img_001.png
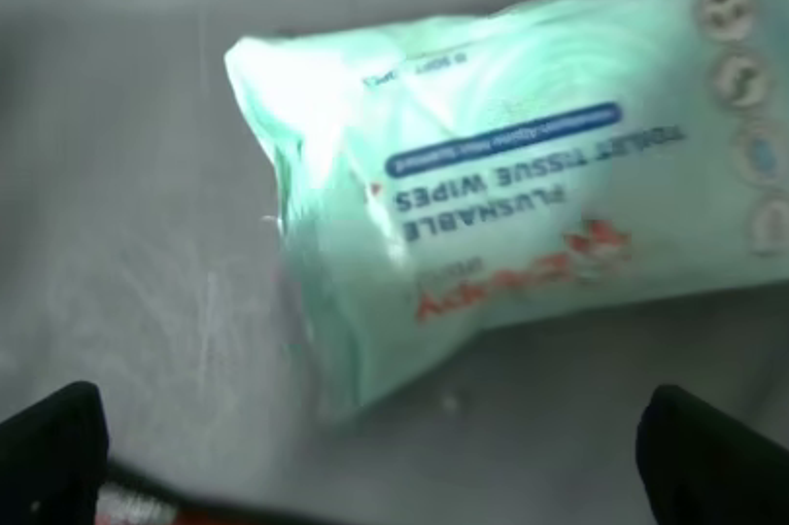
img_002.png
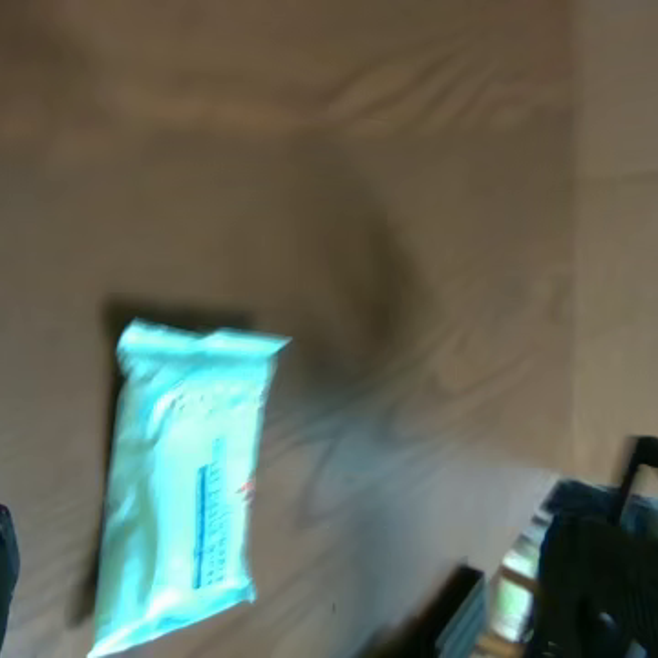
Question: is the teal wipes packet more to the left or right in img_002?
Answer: Left.

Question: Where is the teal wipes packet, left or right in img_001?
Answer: Right.

